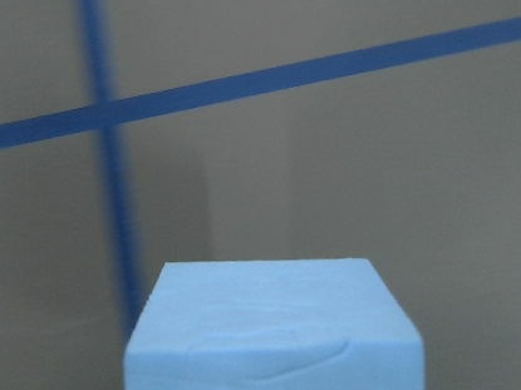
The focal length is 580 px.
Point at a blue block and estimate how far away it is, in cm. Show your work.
Position in the image: (257, 334)
Edges: (133, 333), (418, 333)
Apparent span = 418 − 133 = 285 px
Real span ≈ 6.3 cm
Depth = focal length × real span ÷ apparent span = 580 × 6.3 ÷ 285 = 12.8 cm
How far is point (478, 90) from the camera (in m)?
0.248
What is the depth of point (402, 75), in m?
0.247
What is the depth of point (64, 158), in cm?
23.8
